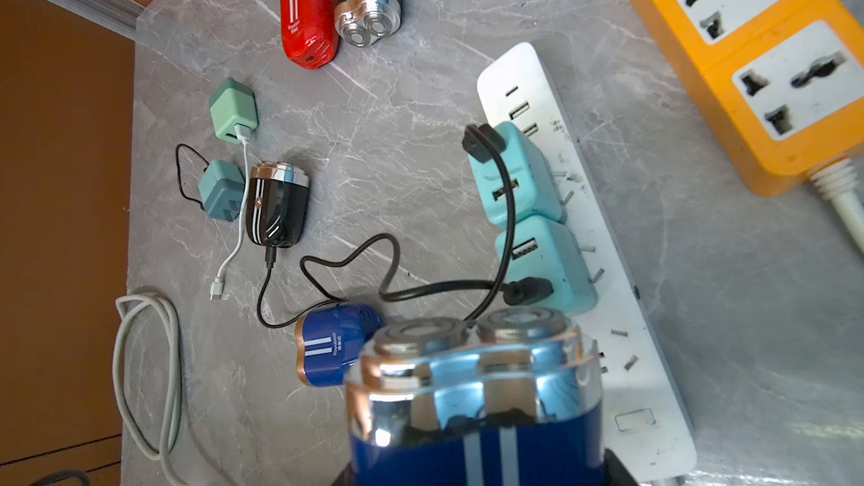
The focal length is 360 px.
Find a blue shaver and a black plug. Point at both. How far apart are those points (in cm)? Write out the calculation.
Blue shaver: pixel (476, 403), depth ≈ 6.8 cm
Black plug: pixel (525, 291), depth ≈ 13.8 cm
Difference across the image ≈ 2.3 cm
Depth difference = 13.8 − 6.8 = 7.0 cm
Distance = √(difference across the image² + depth difference²) = √(2.3² + 7.0²) = 7.4 cm
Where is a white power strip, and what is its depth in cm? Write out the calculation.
Position in the image: (646, 426)
Opposite edges: (508, 51), (664, 478)
Span in pixels = √((664 − 508)² + (478 − 51)²) = 455 px
Real span ≈ 22.2 cm
Depth = focal length × real span / span in pixels = 360 × 22.2 / 455 = 17.6 cm
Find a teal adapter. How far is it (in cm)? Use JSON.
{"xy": [536, 200], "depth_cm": 14.9}
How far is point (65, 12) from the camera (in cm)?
52.0
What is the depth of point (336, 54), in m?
0.327
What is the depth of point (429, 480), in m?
0.067
